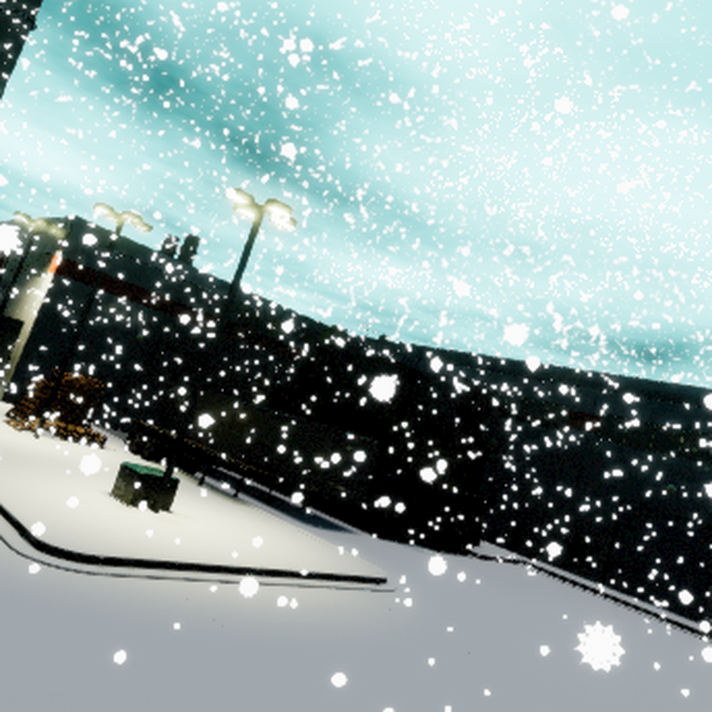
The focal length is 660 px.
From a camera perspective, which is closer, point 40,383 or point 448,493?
point 448,493

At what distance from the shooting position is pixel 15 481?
1928 centimetres

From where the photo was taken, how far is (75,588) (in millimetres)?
13012

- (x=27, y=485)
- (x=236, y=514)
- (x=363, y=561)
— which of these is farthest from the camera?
(x=236, y=514)

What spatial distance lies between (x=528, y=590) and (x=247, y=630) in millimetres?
17274

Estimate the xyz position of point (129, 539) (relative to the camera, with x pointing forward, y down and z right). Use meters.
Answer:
(16.53, 4.28, -5.26)

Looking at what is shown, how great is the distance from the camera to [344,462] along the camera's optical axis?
2859cm

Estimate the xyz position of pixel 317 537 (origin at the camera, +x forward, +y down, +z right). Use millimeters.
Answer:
(23909, 6281, -1206)

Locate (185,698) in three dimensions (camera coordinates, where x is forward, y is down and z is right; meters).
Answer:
(9.86, 4.75, -2.32)

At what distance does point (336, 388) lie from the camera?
3588 cm

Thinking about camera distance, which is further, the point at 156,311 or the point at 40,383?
the point at 156,311

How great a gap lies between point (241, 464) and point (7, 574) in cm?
1392

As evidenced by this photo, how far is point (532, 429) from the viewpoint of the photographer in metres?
39.2

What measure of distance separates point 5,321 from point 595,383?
118 feet

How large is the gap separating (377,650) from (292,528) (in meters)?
10.4

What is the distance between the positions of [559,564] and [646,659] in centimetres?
1516

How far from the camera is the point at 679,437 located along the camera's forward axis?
33096 millimetres

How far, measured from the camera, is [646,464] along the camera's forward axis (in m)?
33.8

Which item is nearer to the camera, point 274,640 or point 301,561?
point 274,640

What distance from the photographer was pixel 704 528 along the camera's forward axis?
31371 millimetres

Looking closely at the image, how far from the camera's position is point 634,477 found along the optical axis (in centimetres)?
3411

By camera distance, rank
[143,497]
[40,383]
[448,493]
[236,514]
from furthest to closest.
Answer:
[40,383] → [448,493] → [236,514] → [143,497]

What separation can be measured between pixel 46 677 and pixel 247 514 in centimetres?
1538
